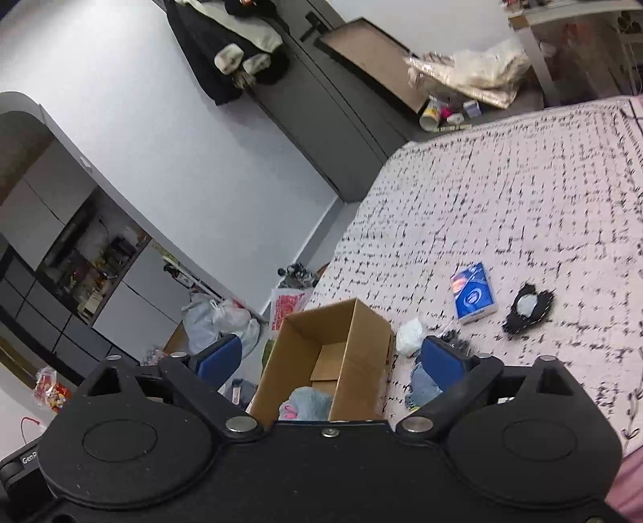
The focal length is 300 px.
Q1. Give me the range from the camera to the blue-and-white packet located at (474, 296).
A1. 339mm.

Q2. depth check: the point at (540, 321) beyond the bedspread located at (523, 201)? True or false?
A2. False.

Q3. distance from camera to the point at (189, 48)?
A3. 1065mm.

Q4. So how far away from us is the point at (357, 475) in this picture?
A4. 43mm.

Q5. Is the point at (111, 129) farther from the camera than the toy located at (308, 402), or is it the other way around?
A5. The point at (111, 129).

